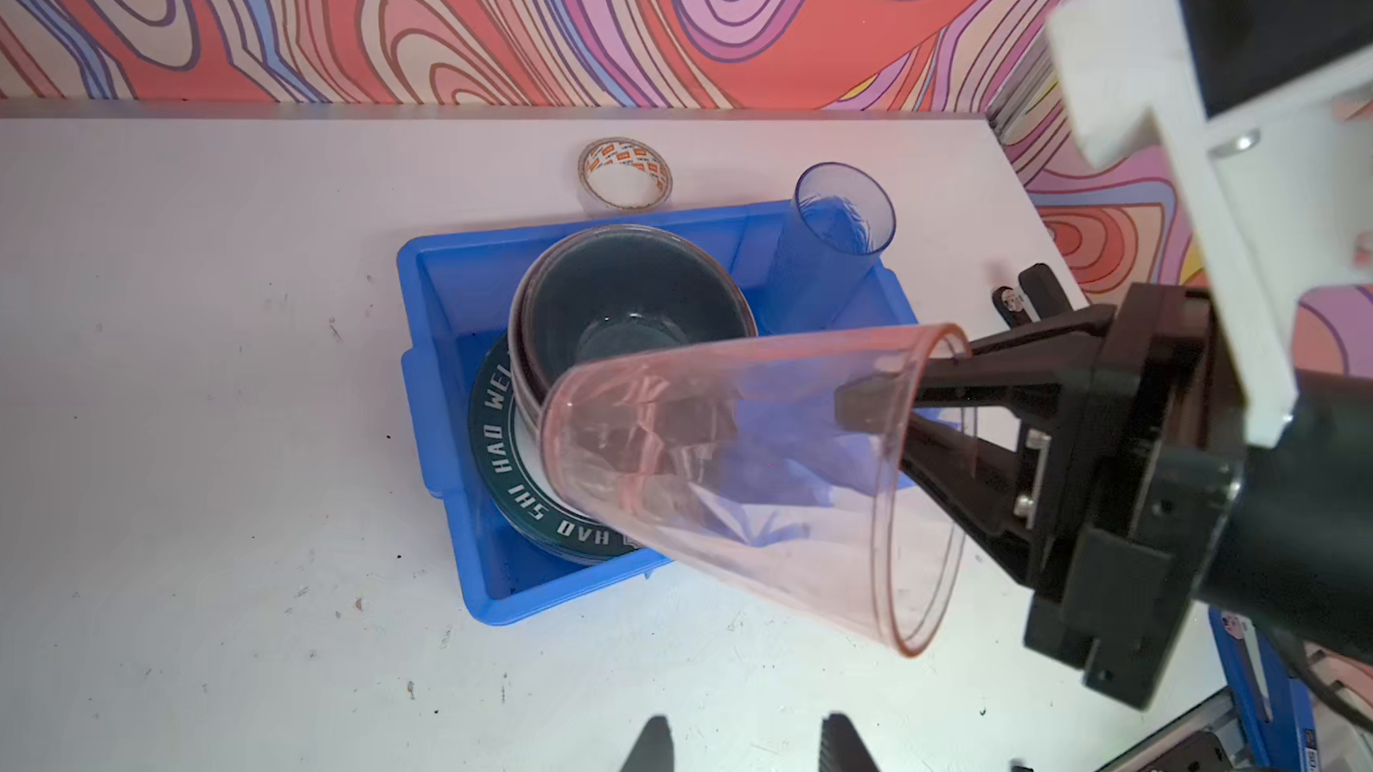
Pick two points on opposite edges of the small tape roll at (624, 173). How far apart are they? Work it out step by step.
Physical size ~ 9.0 cm
Opposite edges: (579, 176), (671, 173)
Size in pixels = sqrt((671 - 579)**2 + (176 - 173)**2) = 92 px
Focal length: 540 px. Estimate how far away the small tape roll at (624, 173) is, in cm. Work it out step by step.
Depth = focal length * physical size / size in pixels = 540 * 9.0 / 92 = 52.8 cm
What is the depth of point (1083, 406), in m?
0.124
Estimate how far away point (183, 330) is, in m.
0.388
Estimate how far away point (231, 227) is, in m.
0.423
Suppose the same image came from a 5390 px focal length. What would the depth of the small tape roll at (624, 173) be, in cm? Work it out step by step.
Depth = focal length * physical size / size in pixels = 5390 * 9.0 / 92 = 527.3 cm
